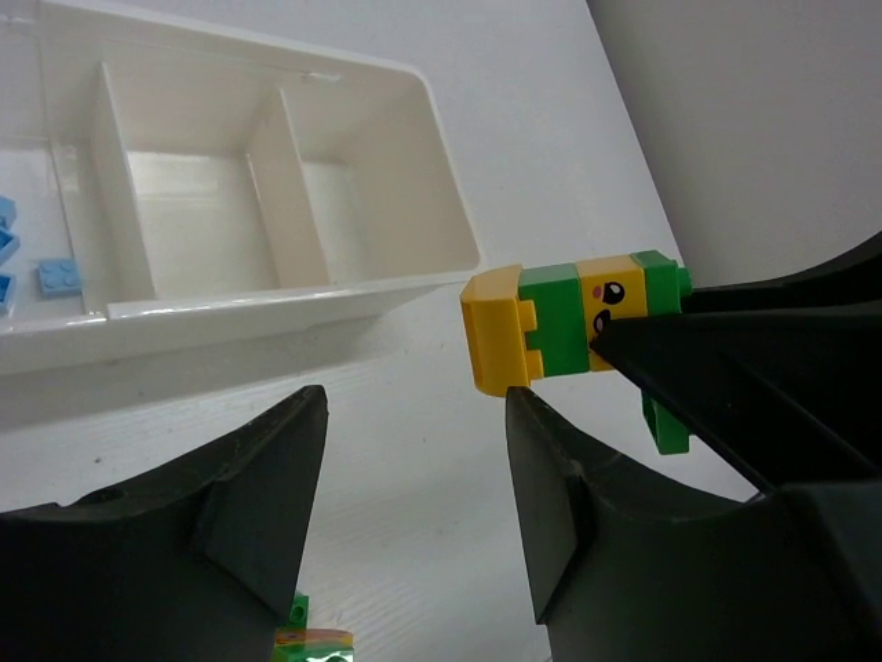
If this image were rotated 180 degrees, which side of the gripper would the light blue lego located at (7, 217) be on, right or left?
right
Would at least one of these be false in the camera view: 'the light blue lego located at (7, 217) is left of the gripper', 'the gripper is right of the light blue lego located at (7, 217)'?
no
